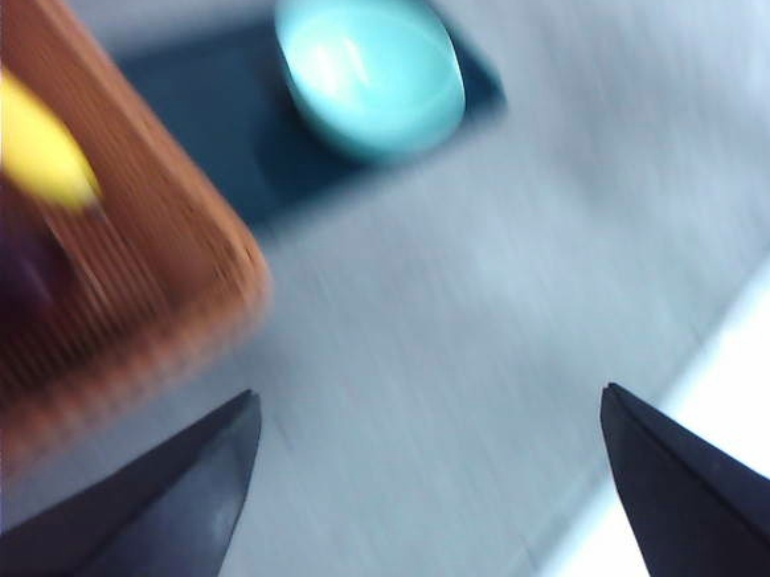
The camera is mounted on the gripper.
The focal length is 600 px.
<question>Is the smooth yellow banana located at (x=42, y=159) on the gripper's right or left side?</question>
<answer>Left</answer>
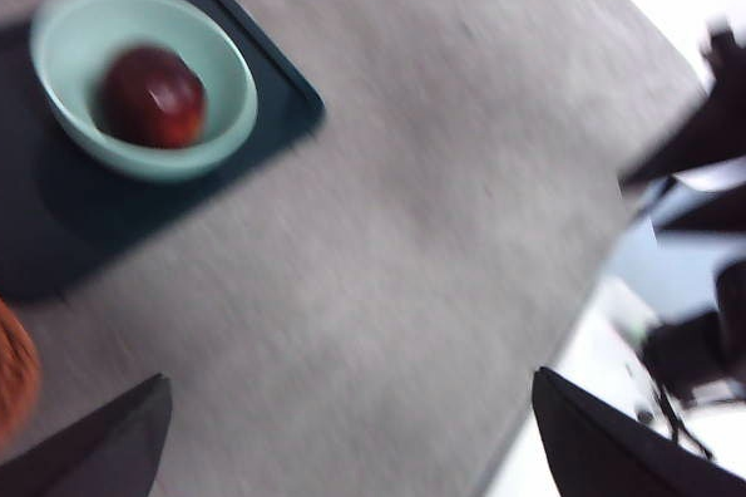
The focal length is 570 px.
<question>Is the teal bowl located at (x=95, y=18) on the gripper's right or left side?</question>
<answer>Left</answer>
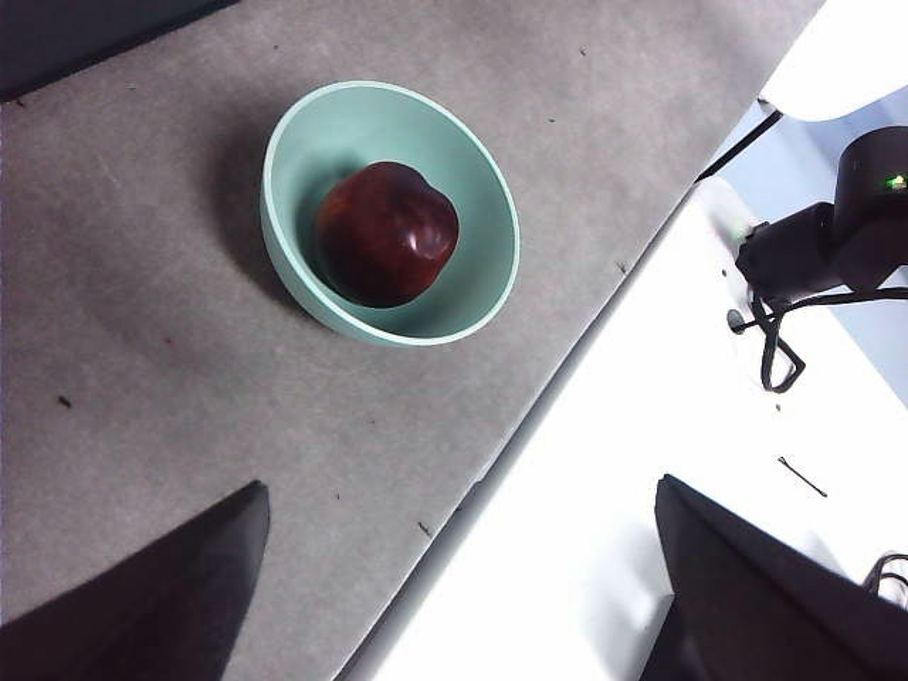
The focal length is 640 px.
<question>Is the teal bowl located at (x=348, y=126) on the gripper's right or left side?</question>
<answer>Left</answer>
